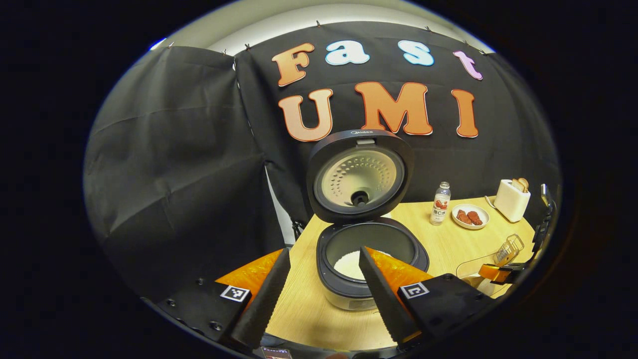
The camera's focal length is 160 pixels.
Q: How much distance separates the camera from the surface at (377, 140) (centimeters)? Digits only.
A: 25.0
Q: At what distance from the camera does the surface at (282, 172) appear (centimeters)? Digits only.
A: 106.7
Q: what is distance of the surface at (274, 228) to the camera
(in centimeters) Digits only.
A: 115.9
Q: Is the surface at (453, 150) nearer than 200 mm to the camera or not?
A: no
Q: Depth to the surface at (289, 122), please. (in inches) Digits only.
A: 33.5
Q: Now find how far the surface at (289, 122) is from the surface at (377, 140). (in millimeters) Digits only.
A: 726
